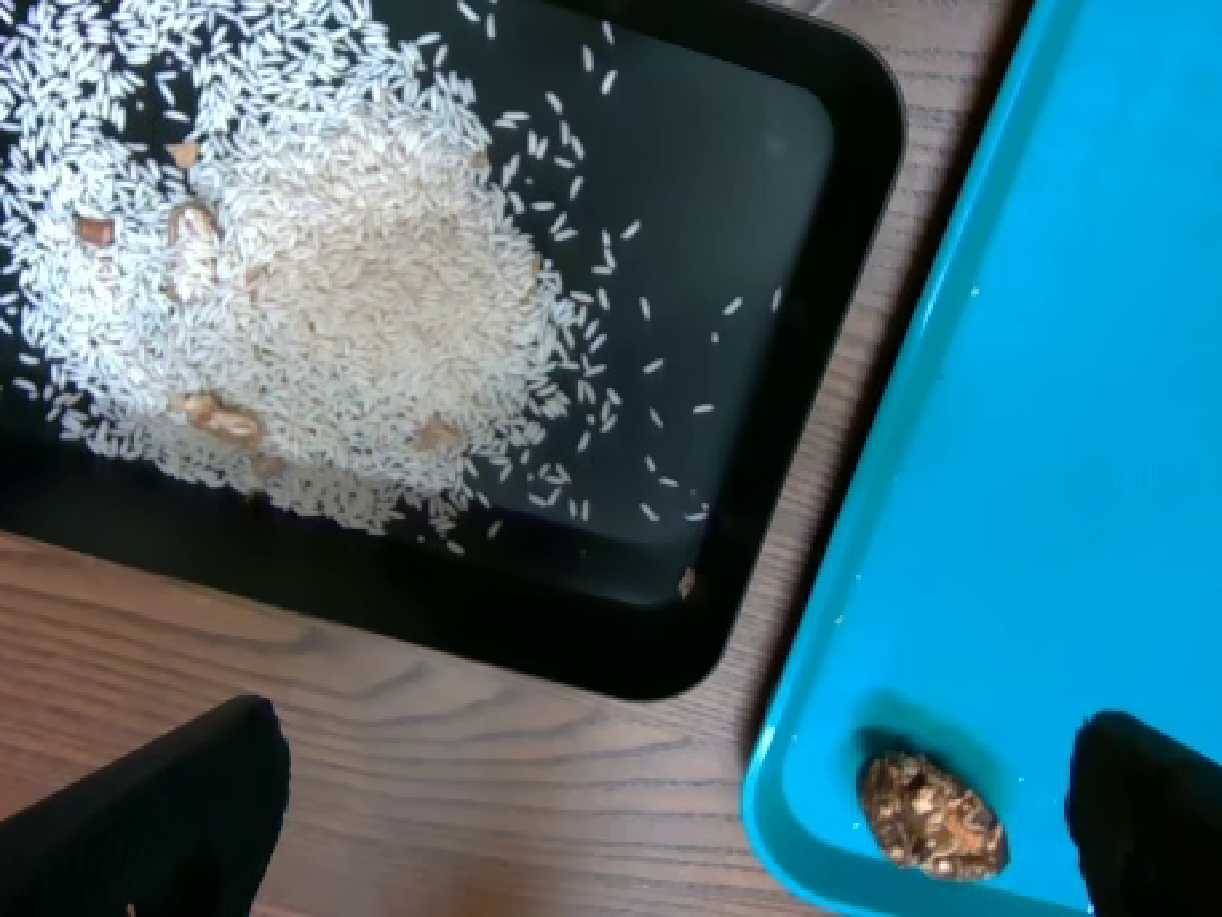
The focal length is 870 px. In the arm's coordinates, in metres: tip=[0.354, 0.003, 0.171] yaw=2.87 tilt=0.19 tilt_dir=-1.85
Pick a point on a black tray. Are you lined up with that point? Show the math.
Black tray: at (747, 137)
Going straight down, the gripper lands at: (678, 397)
Gap right in the picture ≈ 0.018 m
Gap up in the picture ≈ 0.074 m
Picture right, in the arm's axes = (cos(yaw), sin(yaw)) = (cos(2.87), sin(2.87)) = (-0.963, 0.268)
Picture up, in the arm's axes = (-sin(yaw), cos(yaw)) = (-0.268, -0.963)
Move = gap right × picture right + gap up × picture up = 0.018 × (-0.963, 0.268) + 0.074 × (-0.268, -0.963) = (-0.037, -0.066) m
Target = tip + move = (0.354, 0.003) + (-0.037, -0.066) = (0.317, -0.063) m
Distance to move = √((-0.037)² + (-0.066)²) = 0.076 m
Lined up (within 0.02 m)? 0.076 ≥ 0.02, so no
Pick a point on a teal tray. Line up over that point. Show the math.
Teal tray: at (1188, 528)
Going straight down, the gripper lands at: (678, 397)
Gap right in the picture ≈ 0.162 m
Gap up in the picture ≈ -0.041 m
Picture right, in the arm's axes = (cos(yaw), sin(yaw)) = (cos(2.87), sin(2.87)) = (-0.963, 0.268)
Picture up, in the arm's axes = (-sin(yaw), cos(yaw)) = (-0.268, -0.963)
Move = gap right × picture right + gap up × picture up = 0.162 × (-0.963, 0.268) + (-0.041) × (-0.268, -0.963) = (-0.145, 0.083) m
Target = tip + move = (0.354, 0.003) + (-0.145, 0.083) = (0.209, 0.086) m
Distance to move = √((-0.145)² + 0.083²) = 0.167 m
Lined up already (within 0.02 m)? 0.167 ≥ 0.02, so no
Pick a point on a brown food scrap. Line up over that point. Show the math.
Brown food scrap: at (937, 827)
Going straight down, the gripper lands at: (678, 397)
Gap right in the picture ≈ 0.083 m
Gap up in the picture ≈ -0.135 m
Picture right, in the arm's axes = (cos(yaw), sin(yaw)) = (cos(2.87), sin(2.87)) = (-0.963, 0.268)
Picture up, in the arm's axes = (-sin(yaw), cos(yaw)) = (-0.268, -0.963)
Move = gap right × picture right + gap up × picture up = 0.083 × (-0.963, 0.268) + (-0.135) × (-0.268, -0.963) = (-0.044, 0.152) m
Target = tip + move = (0.354, 0.003) + (-0.044, 0.152) = (0.310, 0.155) m
Distance to move = √((-0.044)² + 0.152²) = 0.158 m
Lined up already (within 0.02 m)? 0.158 ≥ 0.02, so no
